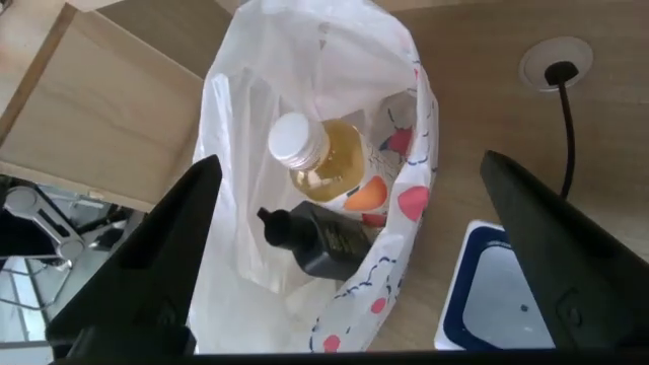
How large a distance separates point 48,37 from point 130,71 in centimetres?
11.1

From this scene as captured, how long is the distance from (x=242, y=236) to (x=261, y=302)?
2.77 inches

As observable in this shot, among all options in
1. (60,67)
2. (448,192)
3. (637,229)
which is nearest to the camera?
(637,229)

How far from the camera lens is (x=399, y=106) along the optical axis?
36.7cm

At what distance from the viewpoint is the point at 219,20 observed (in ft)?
2.01

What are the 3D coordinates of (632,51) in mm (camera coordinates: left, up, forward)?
(-255, 107, 273)

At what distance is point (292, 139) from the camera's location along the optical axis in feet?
0.82

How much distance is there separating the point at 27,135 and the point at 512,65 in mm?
665

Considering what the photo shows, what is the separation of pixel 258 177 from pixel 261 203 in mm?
28

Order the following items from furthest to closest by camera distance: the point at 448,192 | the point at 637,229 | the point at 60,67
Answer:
the point at 60,67, the point at 448,192, the point at 637,229

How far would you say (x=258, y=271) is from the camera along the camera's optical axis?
0.35m

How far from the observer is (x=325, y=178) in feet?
0.89

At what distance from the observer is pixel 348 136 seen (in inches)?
10.62

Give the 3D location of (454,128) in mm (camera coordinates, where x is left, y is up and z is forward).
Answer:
(-134, 54, 338)

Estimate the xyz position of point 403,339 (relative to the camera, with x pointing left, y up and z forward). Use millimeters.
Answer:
(-69, -138, 287)

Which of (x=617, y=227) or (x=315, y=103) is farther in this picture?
(x=315, y=103)

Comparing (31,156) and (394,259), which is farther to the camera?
(31,156)

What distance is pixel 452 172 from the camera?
0.32m

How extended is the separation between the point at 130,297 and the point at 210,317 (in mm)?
262

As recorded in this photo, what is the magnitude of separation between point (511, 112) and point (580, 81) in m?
0.06

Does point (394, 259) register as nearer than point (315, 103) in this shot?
Yes

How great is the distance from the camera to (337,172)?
0.880ft

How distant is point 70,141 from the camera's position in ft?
1.77
